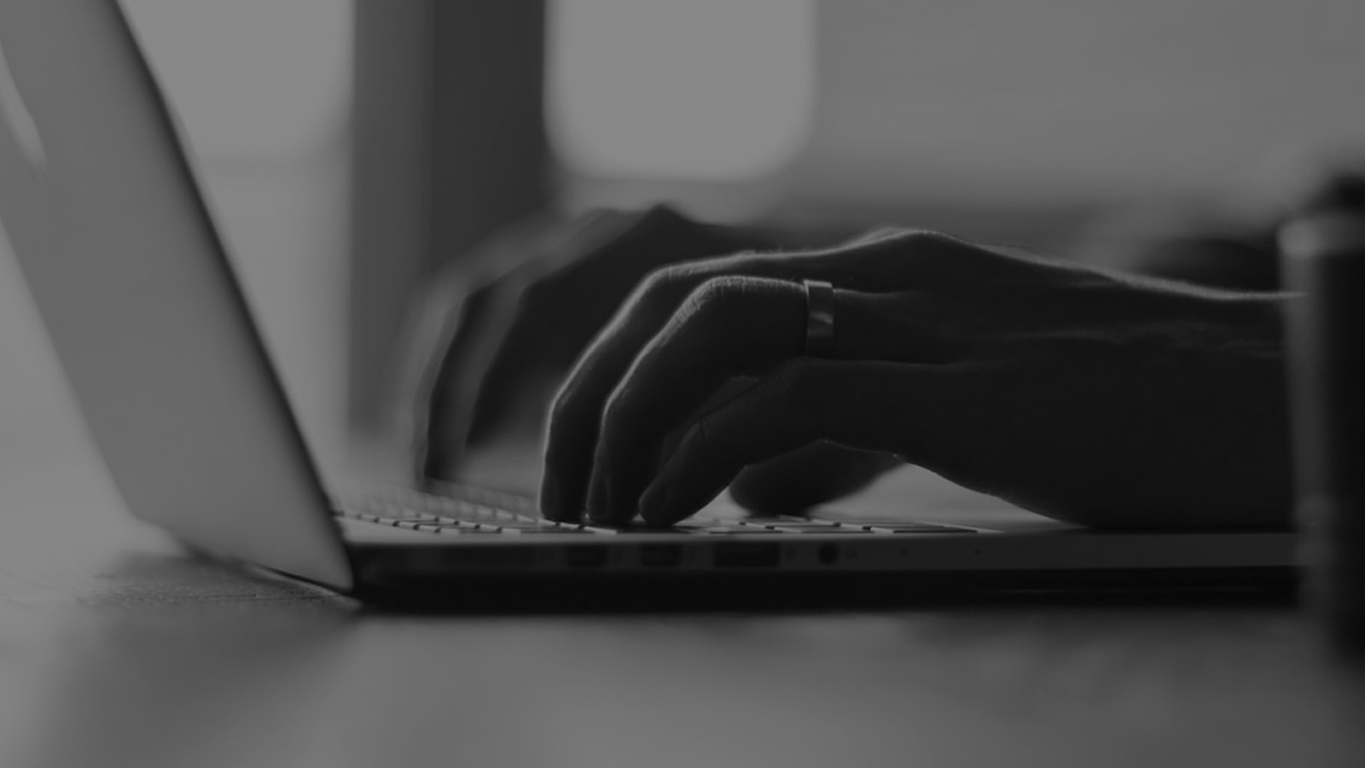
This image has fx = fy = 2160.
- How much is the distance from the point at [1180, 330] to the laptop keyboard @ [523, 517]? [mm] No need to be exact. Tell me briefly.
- The distance is about 153 mm.
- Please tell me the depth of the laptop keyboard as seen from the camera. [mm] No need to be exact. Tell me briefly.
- Around 492 mm.
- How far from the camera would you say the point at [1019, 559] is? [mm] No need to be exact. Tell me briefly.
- 424 mm.
